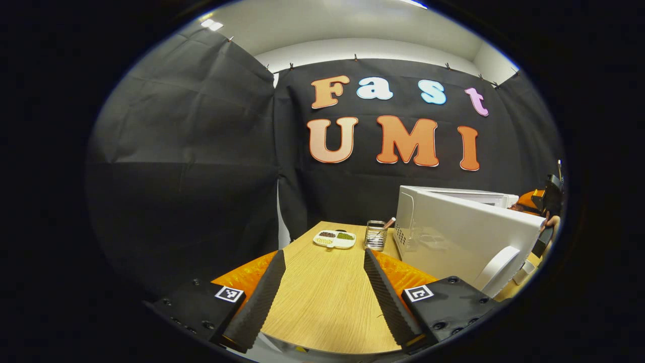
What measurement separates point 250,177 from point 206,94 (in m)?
0.54

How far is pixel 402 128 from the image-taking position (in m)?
0.78

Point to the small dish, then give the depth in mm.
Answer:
(335, 239), 579 mm

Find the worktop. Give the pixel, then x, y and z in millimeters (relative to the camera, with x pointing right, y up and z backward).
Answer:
(327,302), at (11, -264, -240)

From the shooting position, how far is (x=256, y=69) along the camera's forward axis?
2.589 feet

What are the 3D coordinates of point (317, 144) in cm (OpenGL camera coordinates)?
(-2.5, 27.4, -93.7)

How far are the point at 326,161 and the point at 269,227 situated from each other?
56.8cm

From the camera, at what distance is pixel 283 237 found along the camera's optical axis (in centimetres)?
107.0

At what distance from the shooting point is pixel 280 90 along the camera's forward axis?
3.287 ft

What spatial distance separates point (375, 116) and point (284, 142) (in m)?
0.59

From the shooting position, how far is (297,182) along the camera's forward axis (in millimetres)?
1049

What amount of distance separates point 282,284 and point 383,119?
37.67 inches

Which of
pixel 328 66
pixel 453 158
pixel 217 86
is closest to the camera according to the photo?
pixel 217 86

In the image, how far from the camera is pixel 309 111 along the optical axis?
0.95 m

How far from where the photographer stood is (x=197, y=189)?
0.49 m

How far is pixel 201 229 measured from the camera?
19.57 inches

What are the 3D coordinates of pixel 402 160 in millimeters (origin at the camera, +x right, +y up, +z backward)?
(443, 151, -802)

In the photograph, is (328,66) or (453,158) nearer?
(453,158)

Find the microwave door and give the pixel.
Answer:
(463, 242)

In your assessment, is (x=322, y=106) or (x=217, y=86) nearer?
(x=217, y=86)
